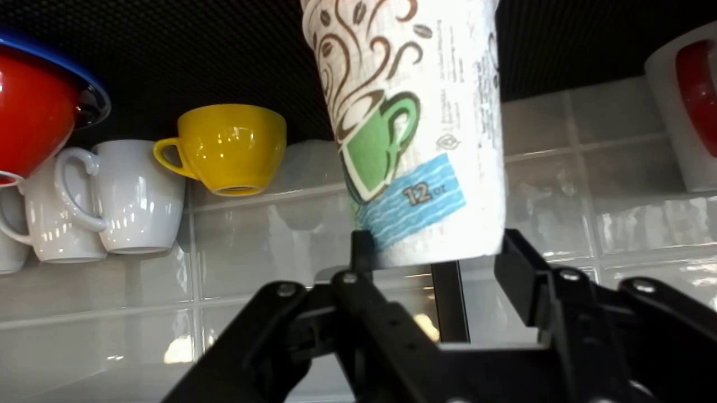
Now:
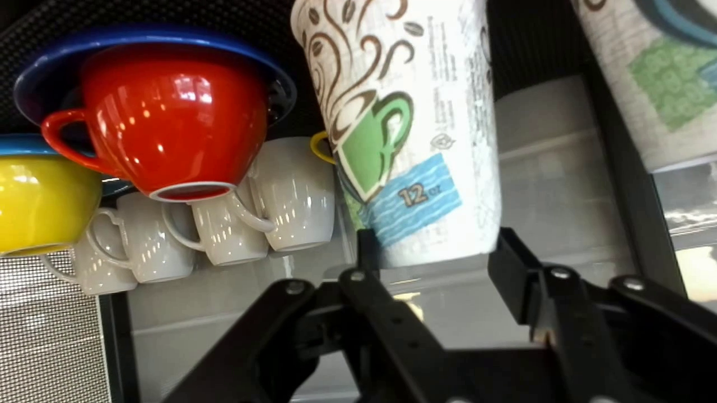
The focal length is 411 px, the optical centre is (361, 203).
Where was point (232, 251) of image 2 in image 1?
[64, 249]
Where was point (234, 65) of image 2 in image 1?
[26, 63]
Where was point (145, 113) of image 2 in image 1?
out of view
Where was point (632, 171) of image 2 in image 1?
hidden
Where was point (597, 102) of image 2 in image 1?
hidden
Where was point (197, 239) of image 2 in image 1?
[26, 233]
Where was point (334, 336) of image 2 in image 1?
on the gripper
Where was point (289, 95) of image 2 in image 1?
[101, 99]
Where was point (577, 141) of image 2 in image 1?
hidden
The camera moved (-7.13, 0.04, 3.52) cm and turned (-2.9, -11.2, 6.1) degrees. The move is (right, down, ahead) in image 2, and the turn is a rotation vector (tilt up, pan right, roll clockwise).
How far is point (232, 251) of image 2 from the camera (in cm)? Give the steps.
Same point in image 1: (64, 249)
Lens distortion: small
With the camera's turn undone = (64, 249) rotated by (2.9, 11.2, -6.1) degrees = (178, 248)
Disparity in x = 178 − 232 = -54 px
Pixels from centre = 178 − 361 = -183 px
Depth = (focal length × move right − pixels from centre × move ahead) / disparity = (411 × (-7.13) − (-183) × 3.52) / (-54) = (-2930.43 − (-644.16)) / (-54) = -2286.27 / (-54) = 42.3 cm
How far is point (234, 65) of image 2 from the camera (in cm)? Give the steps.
Same point in image 1: (26, 63)
Lens distortion: small
With the camera's turn undone = (26, 63) rotated by (2.9, 11.2, -6.1) degrees = (127, 87)
Disparity in x = 127 − 234 = -107 px
Pixels from centre = 127 − 361 = -234 px
Depth = (focal length × move right − pixels from centre × move ahead) / disparity = (411 × (-7.13) − (-234) × 3.52) / (-107) = (-2930.43 − (-823.68)) / (-107) = -2106.75 / (-107) = 19.7 cm
